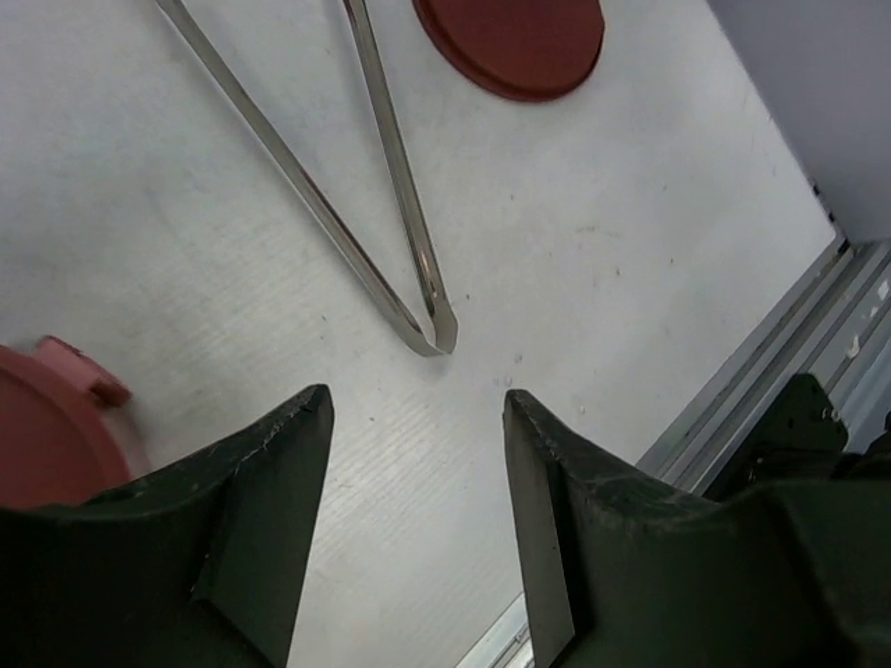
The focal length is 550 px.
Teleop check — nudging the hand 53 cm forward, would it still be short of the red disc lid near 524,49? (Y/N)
N
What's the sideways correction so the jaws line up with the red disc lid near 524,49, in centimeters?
Best guess: 6.0 cm right.
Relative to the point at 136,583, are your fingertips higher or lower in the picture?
The fingertips are higher in the picture.
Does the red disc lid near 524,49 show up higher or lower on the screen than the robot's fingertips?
In the image, the red disc lid near 524,49 appears higher than the robot's fingertips.
